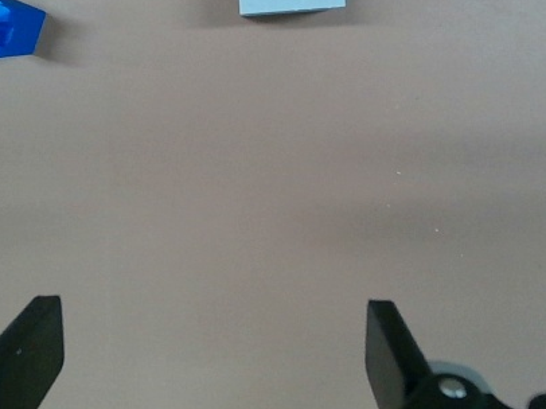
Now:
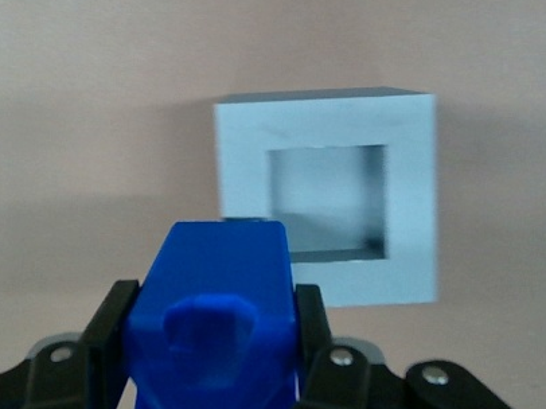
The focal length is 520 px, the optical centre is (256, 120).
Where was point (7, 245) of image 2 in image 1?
[107, 19]
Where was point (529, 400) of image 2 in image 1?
[414, 105]
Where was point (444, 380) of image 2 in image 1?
on the gripper
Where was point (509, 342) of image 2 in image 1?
[401, 70]
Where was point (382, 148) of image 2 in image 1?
out of view
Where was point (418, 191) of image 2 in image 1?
out of view
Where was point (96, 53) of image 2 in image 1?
out of view
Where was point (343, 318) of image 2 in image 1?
[305, 58]
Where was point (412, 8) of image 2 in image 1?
out of view
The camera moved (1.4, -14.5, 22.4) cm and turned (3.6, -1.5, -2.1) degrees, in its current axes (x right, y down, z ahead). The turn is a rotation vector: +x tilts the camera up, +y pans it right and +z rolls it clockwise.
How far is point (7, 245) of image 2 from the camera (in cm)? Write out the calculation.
In image 1: (107, 19)
Lens distortion: small
Corrected for the turn = (107, 19) rotated by (-3.6, 1.5, 2.1) degrees = (126, 48)
Parallax in y = 48 - 245 = -197 px
Pixels from centre = 48 - 120 = -72 px
Depth = (focal length × move down - pixels from centre × move ahead) / parallax = (520 × (-14.5) - (-72) × 22.4) / (-197) = (-7540 - (-1612.8)) / (-197) = -5927.2 / (-197) = 30.1 cm
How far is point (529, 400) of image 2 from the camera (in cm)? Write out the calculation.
In image 1: (414, 105)
Lens distortion: small
Corrected for the turn = (414, 105) rotated by (-3.6, 1.5, 2.1) degrees = (429, 144)
Parallax in y = 144 - 400 = -256 px
Pixels from centre = 144 - 120 = 24 px
Depth = (focal length × move down - pixels from centre × move ahead) / parallax = (520 × (-14.5) - 24 × 22.4) / (-256) = (-7540 - 537.6) / (-256) = -8077.6 / (-256) = 31.6 cm
